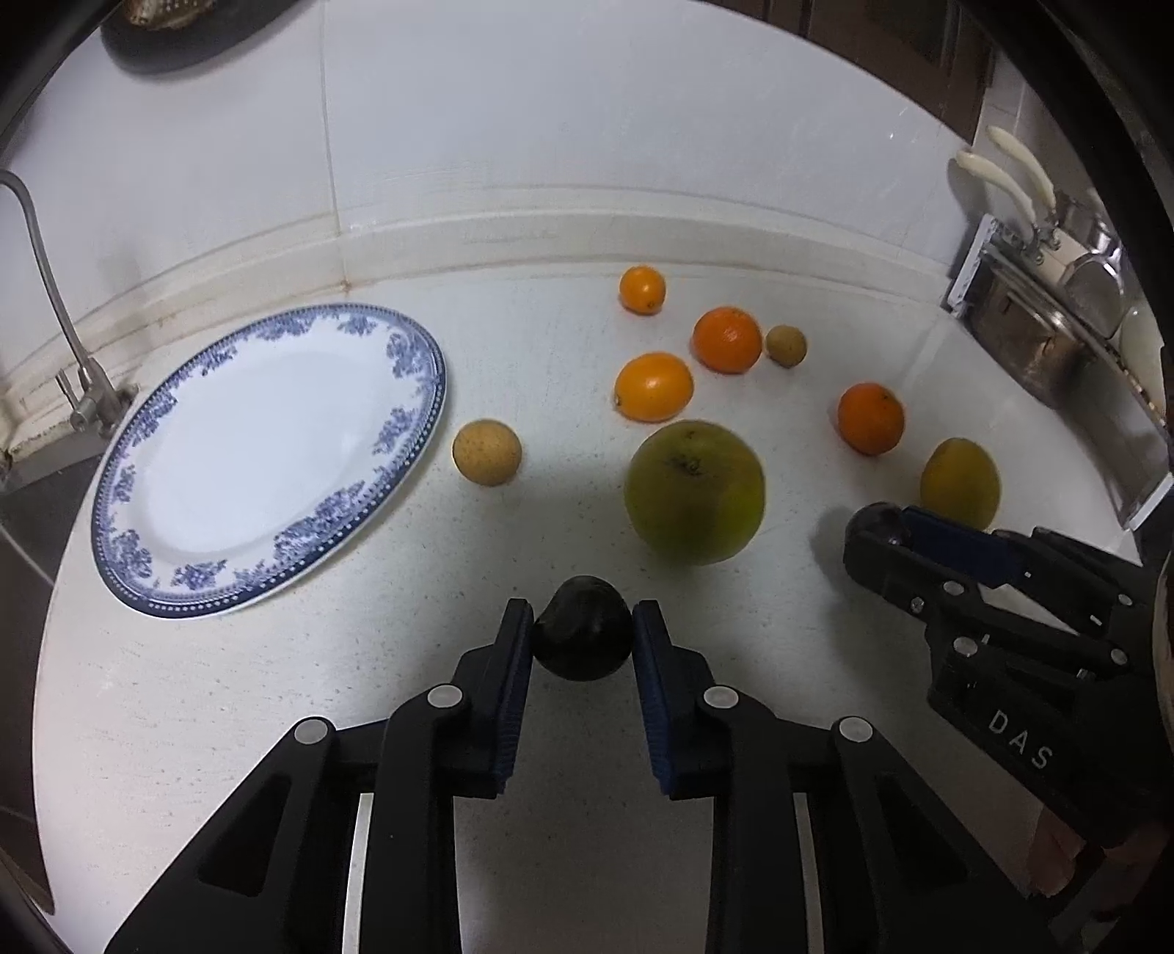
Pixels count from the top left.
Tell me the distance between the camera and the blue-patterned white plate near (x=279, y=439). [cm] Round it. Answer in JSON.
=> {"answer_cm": 18}
